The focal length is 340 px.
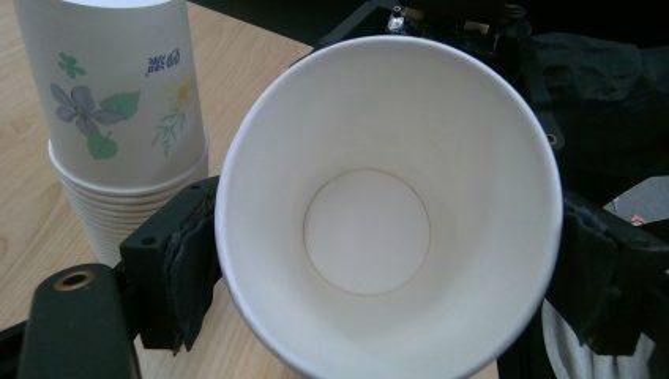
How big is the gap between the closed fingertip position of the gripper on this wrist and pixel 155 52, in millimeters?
91

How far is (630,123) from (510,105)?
0.865ft

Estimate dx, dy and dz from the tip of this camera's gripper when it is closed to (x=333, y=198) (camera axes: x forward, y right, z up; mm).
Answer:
(9, -10, -1)

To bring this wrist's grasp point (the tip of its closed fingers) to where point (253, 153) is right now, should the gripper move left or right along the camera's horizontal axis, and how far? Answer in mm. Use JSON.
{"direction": "left", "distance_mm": 29}

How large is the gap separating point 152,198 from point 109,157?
29mm

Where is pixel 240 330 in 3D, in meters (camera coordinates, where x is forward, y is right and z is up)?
(0.220, -0.060, -0.091)

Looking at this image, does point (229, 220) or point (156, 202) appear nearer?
point (229, 220)

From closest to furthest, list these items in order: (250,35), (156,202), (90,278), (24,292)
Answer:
(90,278), (156,202), (24,292), (250,35)

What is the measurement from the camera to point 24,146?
261mm

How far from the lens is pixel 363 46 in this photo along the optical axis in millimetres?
80

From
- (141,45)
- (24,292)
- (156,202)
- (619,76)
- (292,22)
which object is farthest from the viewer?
(292,22)

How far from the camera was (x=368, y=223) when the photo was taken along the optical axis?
122 mm

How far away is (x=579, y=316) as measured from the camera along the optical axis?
74 mm

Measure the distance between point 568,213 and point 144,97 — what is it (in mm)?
142

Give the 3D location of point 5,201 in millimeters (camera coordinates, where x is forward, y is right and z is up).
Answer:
(231, -223, -8)

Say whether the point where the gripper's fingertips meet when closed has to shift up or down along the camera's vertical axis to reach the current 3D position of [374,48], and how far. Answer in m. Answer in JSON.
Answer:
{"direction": "up", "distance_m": 0.035}

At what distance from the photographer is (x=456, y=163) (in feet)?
0.315

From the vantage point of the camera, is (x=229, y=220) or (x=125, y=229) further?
(x=125, y=229)

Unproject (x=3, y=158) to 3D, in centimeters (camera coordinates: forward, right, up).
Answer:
(24.9, -24.2, 2.3)

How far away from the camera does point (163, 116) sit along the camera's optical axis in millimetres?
140

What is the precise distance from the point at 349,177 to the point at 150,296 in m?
0.072

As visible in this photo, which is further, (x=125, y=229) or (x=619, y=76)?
(x=619, y=76)

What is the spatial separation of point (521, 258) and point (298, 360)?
0.182 feet

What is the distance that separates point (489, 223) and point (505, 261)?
0.011m

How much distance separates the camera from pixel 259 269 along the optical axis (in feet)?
0.272

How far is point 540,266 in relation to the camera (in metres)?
0.076

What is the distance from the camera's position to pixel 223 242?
0.073 m
